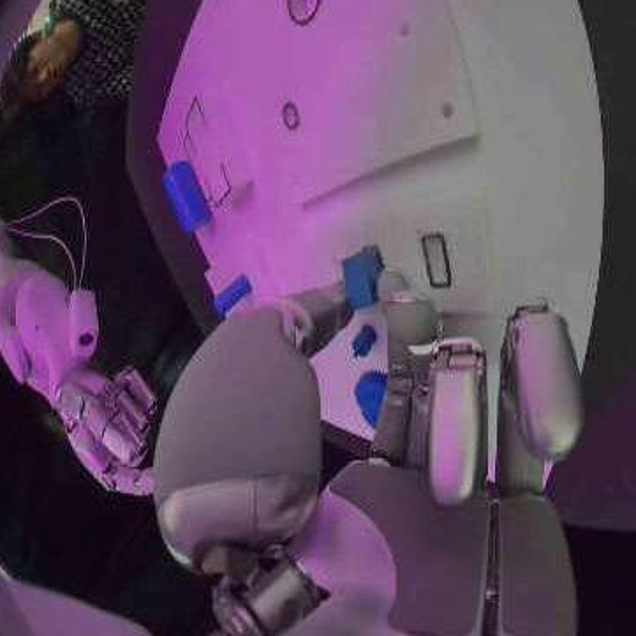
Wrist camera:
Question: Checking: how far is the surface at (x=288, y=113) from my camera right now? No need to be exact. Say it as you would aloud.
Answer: twelve centimetres

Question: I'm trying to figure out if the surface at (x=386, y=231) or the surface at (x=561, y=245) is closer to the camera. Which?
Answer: the surface at (x=561, y=245)

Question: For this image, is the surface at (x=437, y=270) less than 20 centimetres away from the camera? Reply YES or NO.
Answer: YES

